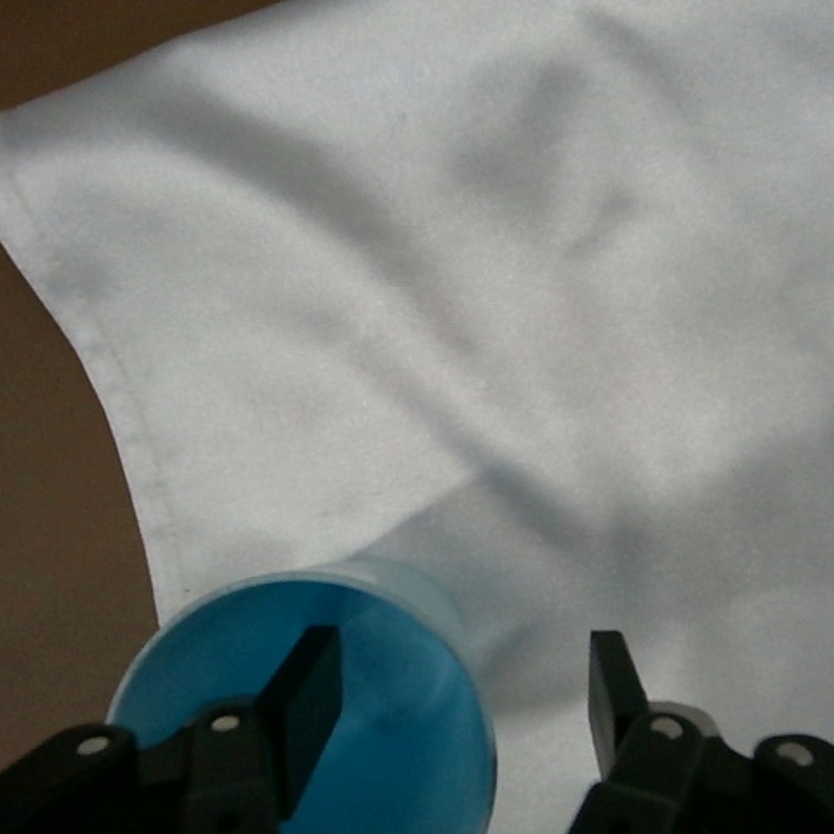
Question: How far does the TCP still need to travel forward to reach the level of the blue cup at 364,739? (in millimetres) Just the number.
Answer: 34

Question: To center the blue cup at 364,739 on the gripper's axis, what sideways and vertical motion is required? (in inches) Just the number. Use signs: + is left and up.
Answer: (1.3, -1.4)

